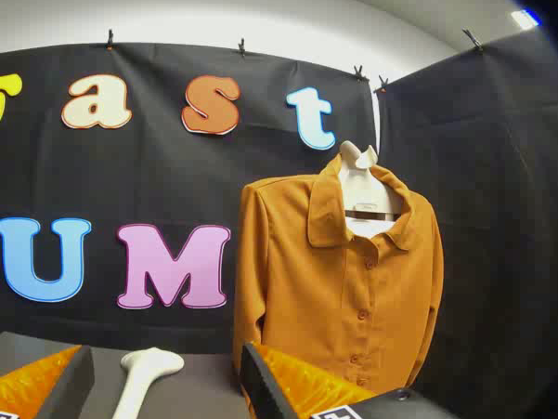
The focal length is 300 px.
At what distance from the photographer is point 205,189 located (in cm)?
97.7

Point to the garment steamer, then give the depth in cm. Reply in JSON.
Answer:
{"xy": [137, 397], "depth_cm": 34.8}

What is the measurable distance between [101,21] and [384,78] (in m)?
1.36

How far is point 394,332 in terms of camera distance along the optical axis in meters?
0.52

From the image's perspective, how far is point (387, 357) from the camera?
51.4cm

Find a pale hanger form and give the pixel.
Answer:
[365,198]

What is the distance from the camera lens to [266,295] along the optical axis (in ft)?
1.50

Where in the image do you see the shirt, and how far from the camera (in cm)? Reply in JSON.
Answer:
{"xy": [339, 285], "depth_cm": 48.8}

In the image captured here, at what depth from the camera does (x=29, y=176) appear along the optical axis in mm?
716

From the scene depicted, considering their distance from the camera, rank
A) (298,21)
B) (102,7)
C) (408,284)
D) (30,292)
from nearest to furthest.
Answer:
(408,284) < (30,292) < (102,7) < (298,21)

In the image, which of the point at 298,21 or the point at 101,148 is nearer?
the point at 101,148

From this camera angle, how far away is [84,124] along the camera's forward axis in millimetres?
808

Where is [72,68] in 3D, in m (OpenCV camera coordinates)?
(-0.666, -0.606, 0.786)

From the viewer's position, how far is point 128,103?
2.878 feet

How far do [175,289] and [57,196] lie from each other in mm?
528

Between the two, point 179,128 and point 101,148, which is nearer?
point 101,148

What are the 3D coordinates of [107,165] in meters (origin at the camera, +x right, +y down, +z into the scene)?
(-0.531, -0.168, 0.841)

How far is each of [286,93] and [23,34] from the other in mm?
1119

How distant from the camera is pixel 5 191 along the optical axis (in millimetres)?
673

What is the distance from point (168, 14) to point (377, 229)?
1.21 meters
